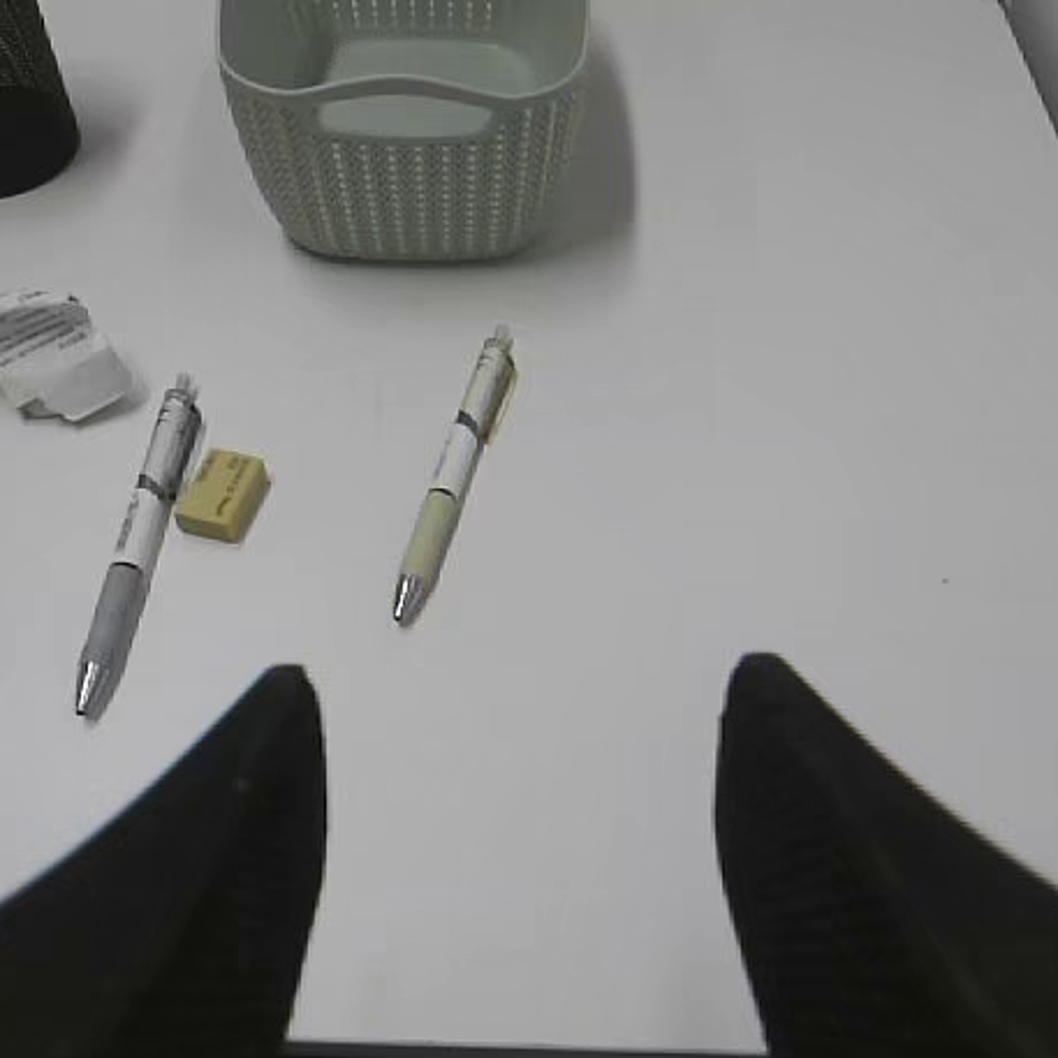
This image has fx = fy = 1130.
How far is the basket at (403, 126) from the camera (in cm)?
44.4
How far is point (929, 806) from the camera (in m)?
0.090
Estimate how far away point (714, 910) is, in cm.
33.2
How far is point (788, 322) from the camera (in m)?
0.483
